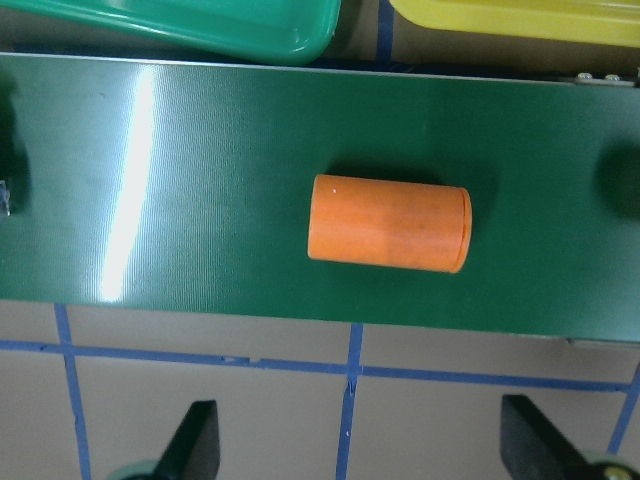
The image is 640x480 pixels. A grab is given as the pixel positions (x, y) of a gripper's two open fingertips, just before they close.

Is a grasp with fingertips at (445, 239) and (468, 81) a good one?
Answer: No

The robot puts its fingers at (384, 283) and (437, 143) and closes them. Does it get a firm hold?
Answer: Yes

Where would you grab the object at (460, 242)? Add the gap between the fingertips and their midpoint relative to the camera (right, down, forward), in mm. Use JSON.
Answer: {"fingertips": [[378, 270], [392, 157]], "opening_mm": 66, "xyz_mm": [35, -13, 260]}

